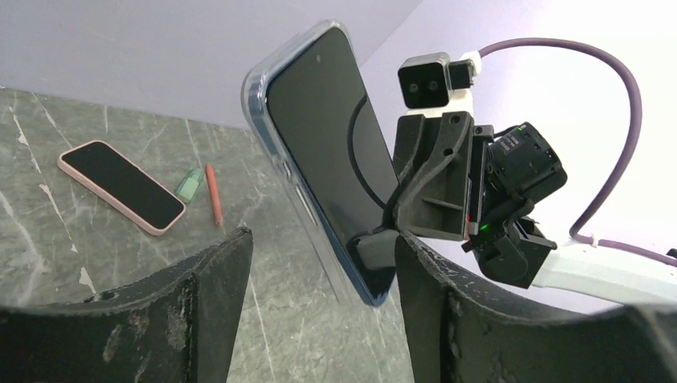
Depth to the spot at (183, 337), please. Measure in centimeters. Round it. I'd say 8 centimeters.
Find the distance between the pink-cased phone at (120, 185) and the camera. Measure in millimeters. Roughly 443 millimeters.
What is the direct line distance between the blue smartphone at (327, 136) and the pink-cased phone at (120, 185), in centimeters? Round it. Around 40 centimeters, point to point.
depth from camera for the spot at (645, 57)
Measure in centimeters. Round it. The depth is 66 centimeters.
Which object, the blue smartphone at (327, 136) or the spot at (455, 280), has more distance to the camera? The more distant is the blue smartphone at (327, 136).
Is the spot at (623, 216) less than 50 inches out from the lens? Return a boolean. true
